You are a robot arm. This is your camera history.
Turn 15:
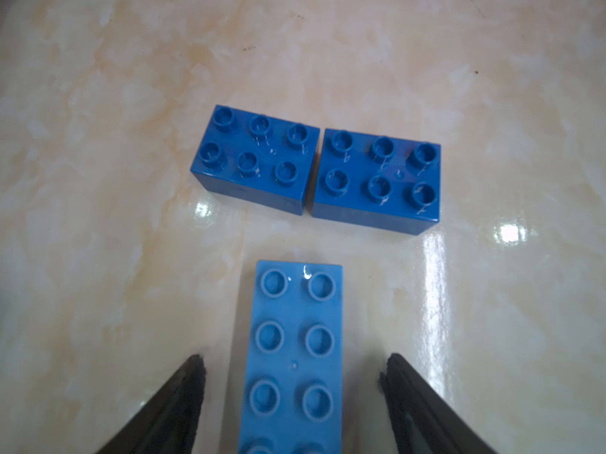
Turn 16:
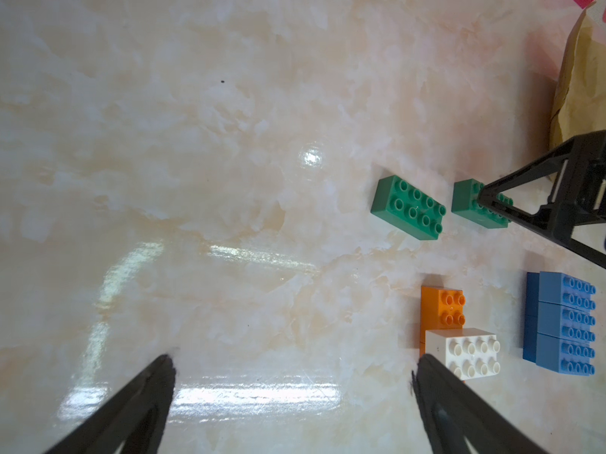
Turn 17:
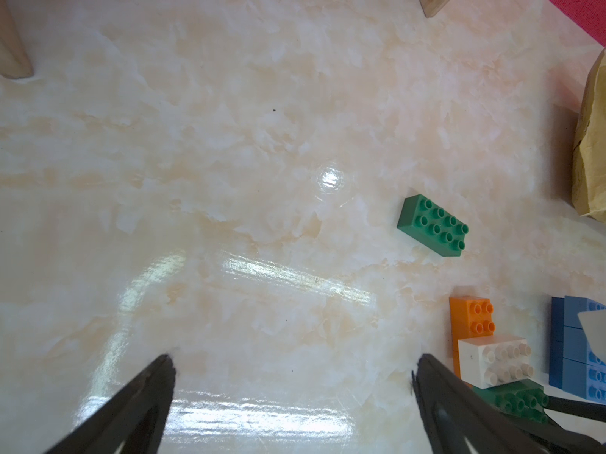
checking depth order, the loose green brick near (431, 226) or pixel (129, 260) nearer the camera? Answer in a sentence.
Of the two, the loose green brick near (431, 226) and pixel (129, 260), the one nearest the camera is pixel (129, 260).
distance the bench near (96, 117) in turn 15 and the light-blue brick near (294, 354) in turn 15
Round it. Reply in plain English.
Straight-line distance, the bench near (96, 117) in turn 15 to the light-blue brick near (294, 354) in turn 15: 15 centimeters.
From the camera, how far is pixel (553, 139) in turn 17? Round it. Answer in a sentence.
The depth of pixel (553, 139) in turn 17 is 36 centimeters.
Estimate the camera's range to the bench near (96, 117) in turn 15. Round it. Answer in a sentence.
From the lens, the bench near (96, 117) in turn 15 is about 13 centimeters away.
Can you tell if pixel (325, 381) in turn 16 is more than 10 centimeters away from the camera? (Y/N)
Y.
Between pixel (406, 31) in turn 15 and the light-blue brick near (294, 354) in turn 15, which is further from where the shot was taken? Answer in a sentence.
Ranking the light-blue brick near (294, 354) in turn 15 and pixel (406, 31) in turn 15 by depth, the farther comes out as pixel (406, 31) in turn 15.
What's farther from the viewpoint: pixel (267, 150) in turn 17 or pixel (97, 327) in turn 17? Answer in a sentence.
Depth comparison of pixel (267, 150) in turn 17 and pixel (97, 327) in turn 17: the farther is pixel (267, 150) in turn 17.
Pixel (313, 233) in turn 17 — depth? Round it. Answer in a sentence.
Pixel (313, 233) in turn 17 is at a depth of 22 centimeters.
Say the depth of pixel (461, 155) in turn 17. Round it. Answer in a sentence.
From where the picture was taken, pixel (461, 155) in turn 17 is about 29 centimeters away.
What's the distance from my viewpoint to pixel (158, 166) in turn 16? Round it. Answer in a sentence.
Relative to the camera, pixel (158, 166) in turn 16 sits at a depth of 16 centimeters.
